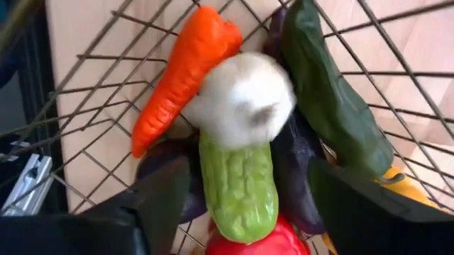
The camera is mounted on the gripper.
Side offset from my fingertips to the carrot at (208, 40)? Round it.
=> 0.02 m to the left
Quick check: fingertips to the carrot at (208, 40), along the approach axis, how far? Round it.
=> 0.06 m
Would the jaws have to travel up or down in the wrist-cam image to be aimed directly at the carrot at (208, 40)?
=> up
